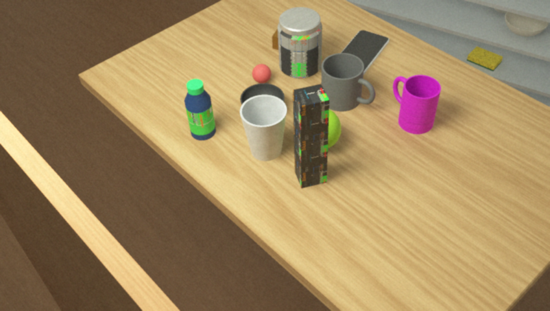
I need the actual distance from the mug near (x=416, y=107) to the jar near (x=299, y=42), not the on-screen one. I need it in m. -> Best guess: 0.264 meters.
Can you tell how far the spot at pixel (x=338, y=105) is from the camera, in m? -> Its depth is about 1.155 meters.
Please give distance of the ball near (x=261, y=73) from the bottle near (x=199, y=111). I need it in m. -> Straight line: 0.193 meters.
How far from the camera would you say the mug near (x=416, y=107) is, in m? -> Roughly 1.069 meters from the viewpoint.
